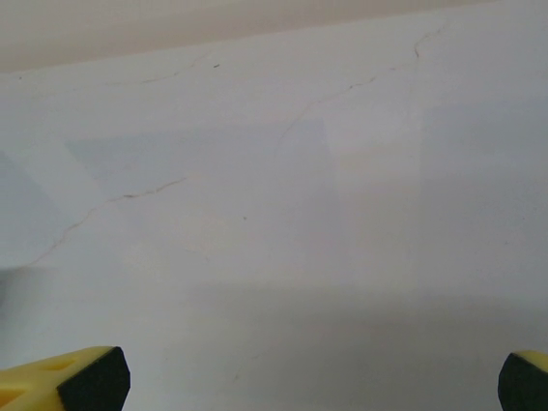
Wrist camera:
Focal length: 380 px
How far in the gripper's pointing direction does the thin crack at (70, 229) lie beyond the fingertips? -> Around 0.160 m to go.
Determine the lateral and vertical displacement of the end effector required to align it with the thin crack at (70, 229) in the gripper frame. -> It's 0.165 m left and 0.042 m down.
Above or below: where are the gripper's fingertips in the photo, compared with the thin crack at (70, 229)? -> The gripper's fingertips appear below the thin crack at (70, 229) in the photo.
